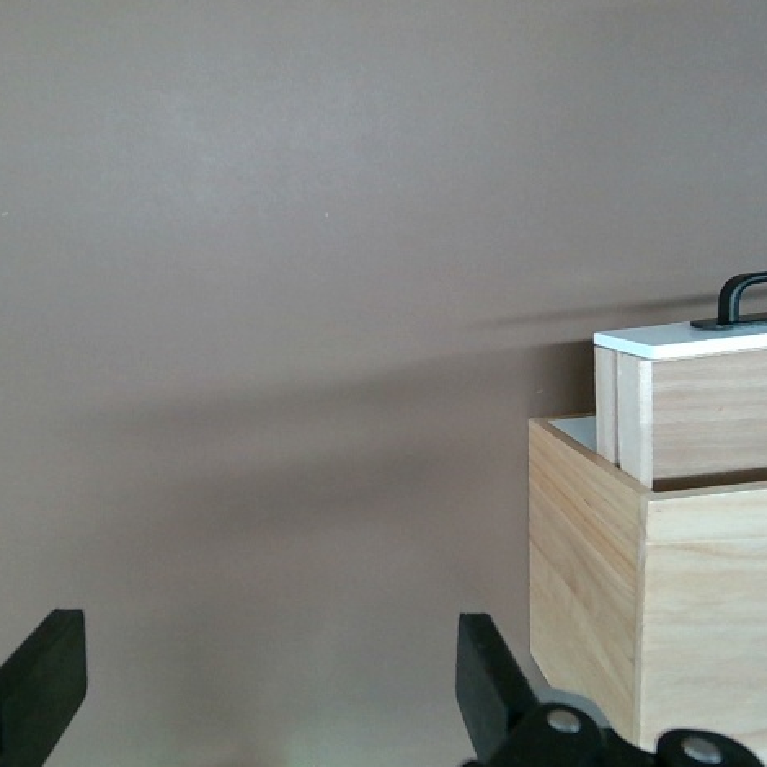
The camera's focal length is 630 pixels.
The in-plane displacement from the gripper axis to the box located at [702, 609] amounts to 27 cm to the right and 11 cm down.
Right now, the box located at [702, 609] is 38 cm from the gripper tips.
